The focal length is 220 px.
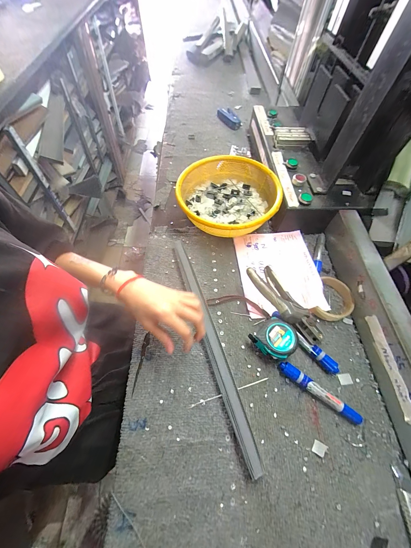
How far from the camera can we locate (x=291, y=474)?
305mm

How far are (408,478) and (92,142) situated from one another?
5.287ft

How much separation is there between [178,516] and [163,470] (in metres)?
0.051

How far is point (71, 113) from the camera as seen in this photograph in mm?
950

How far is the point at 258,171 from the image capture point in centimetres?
52.5

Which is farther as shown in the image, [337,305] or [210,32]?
[210,32]

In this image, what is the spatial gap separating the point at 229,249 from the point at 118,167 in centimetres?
143.9

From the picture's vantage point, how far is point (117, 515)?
27.7 centimetres

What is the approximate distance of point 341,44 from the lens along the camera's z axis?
1.606 ft

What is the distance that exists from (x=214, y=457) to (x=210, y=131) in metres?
0.840

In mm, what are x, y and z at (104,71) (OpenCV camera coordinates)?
(-548, -1092, 1172)

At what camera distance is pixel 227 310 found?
423 millimetres

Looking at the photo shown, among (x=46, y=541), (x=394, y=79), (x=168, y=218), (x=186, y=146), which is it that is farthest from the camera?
(x=46, y=541)

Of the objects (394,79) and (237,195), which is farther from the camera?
(237,195)

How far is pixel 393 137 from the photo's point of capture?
1.348 feet

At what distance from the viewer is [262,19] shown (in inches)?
35.65

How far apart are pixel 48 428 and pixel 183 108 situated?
0.936 meters

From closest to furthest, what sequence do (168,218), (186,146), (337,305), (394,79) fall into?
(394,79)
(337,305)
(168,218)
(186,146)

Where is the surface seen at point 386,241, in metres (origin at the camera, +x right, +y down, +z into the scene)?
(0.342, -0.062, 0.408)

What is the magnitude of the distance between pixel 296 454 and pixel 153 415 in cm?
21.7

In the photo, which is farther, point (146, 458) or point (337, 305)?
point (337, 305)

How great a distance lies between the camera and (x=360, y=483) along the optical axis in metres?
0.300

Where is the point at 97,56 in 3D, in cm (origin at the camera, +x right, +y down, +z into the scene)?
(-55.5, -111.7, 111.1)
